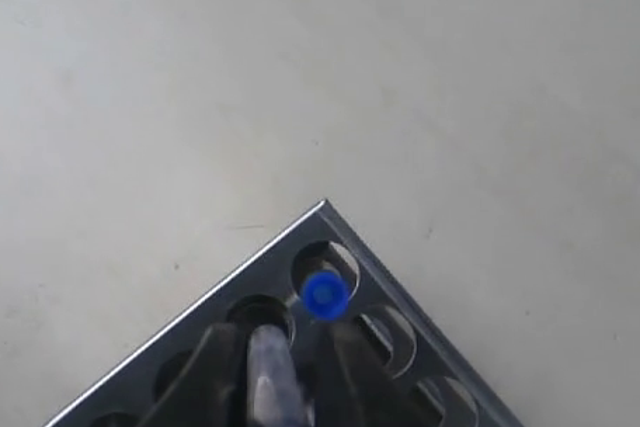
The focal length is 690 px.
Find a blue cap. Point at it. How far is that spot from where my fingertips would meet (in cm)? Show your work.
Where the fingertips would meet: at (284, 374), depth ≈ 12.0 cm
Blue cap: at (324, 290), depth ≈ 17.2 cm
Forward = object depth − fingertip depth = 17.2 − 12.0 = 5.2 cm
Right of the fingertips ≈ 1.0 cm
Down from the fingertips ≈ -0.7 cm
Distance = √(forward² + right² + down²) = √(5.2² + 1.0² + (-0.7)²) = 5.3 cm
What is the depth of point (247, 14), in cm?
31.4
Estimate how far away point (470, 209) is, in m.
0.29
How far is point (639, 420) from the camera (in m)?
0.28
